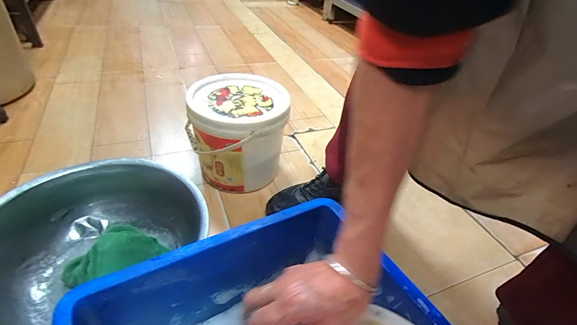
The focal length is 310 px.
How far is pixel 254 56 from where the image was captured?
1.54 metres

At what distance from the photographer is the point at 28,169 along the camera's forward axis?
2.579 feet

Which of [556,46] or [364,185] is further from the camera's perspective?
[556,46]

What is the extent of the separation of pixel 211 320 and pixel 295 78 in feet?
3.60

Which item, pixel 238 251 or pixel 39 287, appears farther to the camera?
pixel 39 287

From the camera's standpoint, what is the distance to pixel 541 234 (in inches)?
17.17

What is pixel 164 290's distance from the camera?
0.39 meters

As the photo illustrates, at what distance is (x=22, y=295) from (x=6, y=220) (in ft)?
0.44

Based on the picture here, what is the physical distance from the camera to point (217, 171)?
746 millimetres

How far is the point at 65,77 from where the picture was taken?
1.22 m

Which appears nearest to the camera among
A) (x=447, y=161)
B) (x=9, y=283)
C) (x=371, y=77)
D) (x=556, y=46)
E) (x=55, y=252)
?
(x=371, y=77)

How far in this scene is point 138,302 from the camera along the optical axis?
1.226ft

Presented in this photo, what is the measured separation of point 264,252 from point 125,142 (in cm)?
67.0

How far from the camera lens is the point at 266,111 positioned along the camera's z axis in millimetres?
703

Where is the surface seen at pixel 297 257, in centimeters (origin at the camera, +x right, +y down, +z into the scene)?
(1.5, 15.7, 51.3)

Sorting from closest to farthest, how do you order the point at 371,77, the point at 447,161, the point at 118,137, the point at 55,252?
the point at 371,77
the point at 447,161
the point at 55,252
the point at 118,137

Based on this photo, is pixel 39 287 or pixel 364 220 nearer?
pixel 364 220

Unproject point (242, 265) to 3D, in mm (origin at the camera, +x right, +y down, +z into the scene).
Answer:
(-67, 149, 446)

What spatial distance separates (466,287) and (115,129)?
1.03 meters

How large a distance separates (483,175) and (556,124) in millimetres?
110

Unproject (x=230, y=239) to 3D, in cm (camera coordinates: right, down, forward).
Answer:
(-7.6, 10.1, 40.1)

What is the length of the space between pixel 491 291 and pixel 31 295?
878 millimetres

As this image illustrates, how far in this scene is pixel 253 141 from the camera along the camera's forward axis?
67.5 centimetres
